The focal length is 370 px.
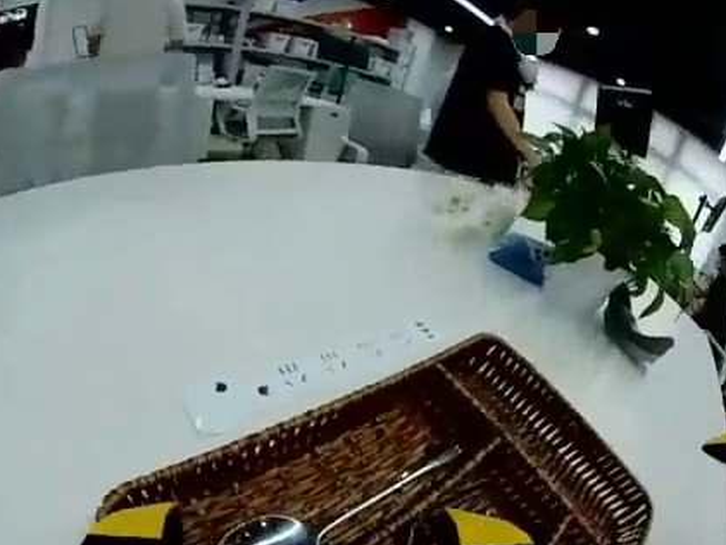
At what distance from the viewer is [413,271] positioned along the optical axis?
0.51 metres

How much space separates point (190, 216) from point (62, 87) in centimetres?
47.3

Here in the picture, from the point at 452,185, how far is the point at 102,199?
68.5 cm

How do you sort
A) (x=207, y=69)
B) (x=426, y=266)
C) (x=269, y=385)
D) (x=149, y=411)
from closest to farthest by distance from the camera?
(x=149, y=411)
(x=269, y=385)
(x=426, y=266)
(x=207, y=69)

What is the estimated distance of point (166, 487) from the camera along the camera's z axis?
0.463 ft

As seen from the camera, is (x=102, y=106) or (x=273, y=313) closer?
(x=273, y=313)

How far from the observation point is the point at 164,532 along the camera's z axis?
6.9 cm

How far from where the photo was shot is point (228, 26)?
3.40 metres

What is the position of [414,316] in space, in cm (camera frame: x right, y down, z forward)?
(6.0, 5.0, 41.5)

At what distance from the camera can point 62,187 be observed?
1.598 feet

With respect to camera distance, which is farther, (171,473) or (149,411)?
(149,411)

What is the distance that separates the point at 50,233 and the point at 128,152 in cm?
33.5

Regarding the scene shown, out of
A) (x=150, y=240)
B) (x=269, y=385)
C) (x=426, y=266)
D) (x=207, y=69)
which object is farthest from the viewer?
(x=207, y=69)

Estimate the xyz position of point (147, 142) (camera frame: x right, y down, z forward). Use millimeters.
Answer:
(-441, -299, 645)

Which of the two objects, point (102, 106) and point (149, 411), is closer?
point (149, 411)

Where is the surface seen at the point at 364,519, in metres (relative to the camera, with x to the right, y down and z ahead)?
(0.006, 0.152, 0.189)

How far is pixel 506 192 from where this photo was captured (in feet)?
3.88

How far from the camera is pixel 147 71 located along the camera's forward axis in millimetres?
592

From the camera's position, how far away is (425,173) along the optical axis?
46.09 inches

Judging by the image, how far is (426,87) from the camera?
4.97m

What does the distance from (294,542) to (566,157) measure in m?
0.59

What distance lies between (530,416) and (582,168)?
38.0 cm

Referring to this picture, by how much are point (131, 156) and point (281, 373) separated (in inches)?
25.07
